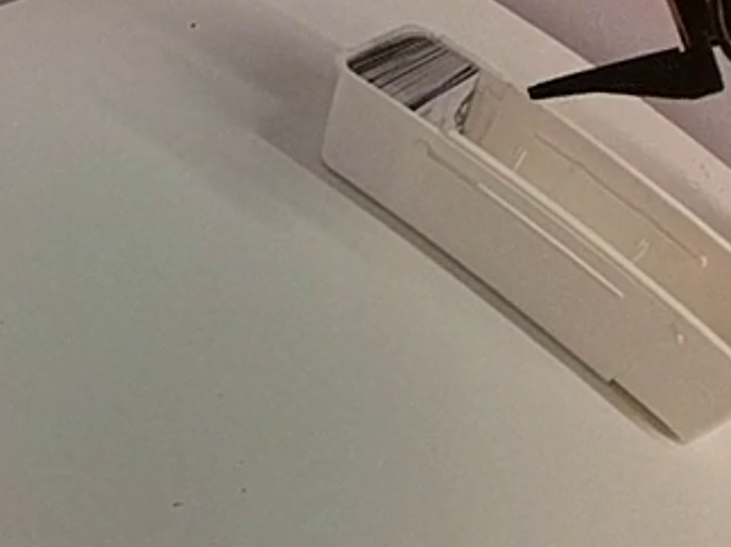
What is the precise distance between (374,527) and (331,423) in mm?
46

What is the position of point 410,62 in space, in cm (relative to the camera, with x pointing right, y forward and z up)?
(2.6, 40.4, 11.3)

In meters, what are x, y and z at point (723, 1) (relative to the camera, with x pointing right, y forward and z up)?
(0.154, 0.293, 0.117)

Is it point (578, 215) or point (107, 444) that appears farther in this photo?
point (578, 215)

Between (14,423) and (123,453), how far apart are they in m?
0.040

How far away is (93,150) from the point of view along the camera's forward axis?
355mm

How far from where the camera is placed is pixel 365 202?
40.2 cm

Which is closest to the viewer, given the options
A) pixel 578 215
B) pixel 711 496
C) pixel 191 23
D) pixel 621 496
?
pixel 621 496

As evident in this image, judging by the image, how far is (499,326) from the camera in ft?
1.227

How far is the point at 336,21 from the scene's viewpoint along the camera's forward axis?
0.543 metres

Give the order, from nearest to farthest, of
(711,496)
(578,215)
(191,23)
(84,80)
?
(711,496), (84,80), (578,215), (191,23)

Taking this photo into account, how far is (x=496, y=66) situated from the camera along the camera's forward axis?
588 mm

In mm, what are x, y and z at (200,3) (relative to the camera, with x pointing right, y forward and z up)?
(-106, 494, 185)

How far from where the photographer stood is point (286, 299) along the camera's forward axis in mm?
333

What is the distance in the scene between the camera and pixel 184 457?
0.859 feet

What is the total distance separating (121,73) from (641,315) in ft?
0.982

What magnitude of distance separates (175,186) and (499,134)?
0.615ft

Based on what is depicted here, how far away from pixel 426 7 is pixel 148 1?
24.5 cm

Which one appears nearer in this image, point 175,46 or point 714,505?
point 714,505

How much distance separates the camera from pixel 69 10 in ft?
1.434

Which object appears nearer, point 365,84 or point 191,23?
point 365,84

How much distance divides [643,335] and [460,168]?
11.7cm

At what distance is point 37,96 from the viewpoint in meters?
0.370
